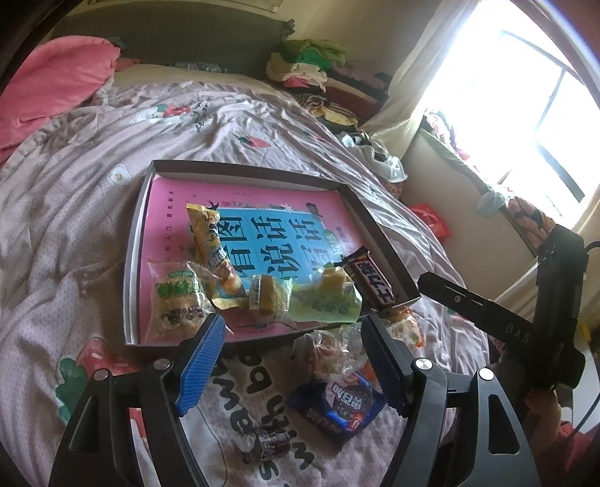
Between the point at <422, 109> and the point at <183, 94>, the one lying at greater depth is the point at <422, 109>.
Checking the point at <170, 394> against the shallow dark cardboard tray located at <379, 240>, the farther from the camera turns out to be the shallow dark cardboard tray located at <379, 240>.
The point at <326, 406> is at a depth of fifteen centimetres.
